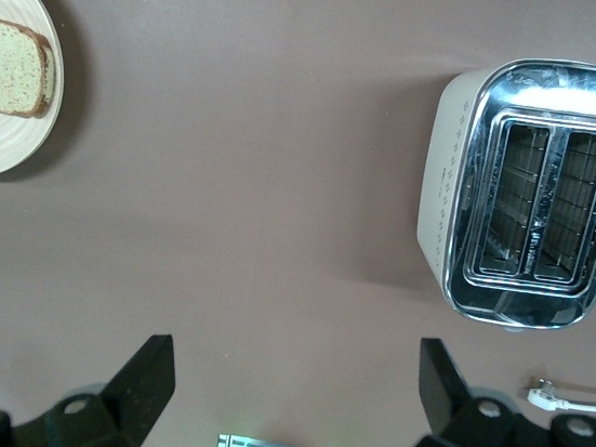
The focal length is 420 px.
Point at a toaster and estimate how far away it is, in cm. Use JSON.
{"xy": [535, 146], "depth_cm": 37.7}
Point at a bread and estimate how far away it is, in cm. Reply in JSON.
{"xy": [16, 57], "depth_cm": 50.7}
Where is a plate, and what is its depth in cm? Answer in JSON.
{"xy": [9, 139], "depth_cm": 55.3}
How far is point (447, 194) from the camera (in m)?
0.41
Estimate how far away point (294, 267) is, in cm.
59.4
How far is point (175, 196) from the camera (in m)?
0.58
